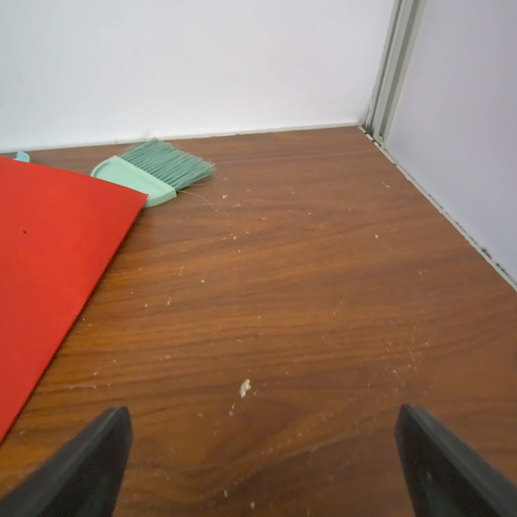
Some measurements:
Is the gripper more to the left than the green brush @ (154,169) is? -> no
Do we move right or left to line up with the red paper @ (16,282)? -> Should be left.
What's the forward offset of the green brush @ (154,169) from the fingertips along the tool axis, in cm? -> 32.4 cm.
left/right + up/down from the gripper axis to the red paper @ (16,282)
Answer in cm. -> Go 17.8 cm left and 2.4 cm down.
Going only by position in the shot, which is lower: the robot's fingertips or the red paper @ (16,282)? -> The robot's fingertips are lower in the shot.
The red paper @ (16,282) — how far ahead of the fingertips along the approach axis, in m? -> 0.123 m forward.
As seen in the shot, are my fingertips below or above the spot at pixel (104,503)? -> The fingertips appear above the spot at pixel (104,503) in the shot.
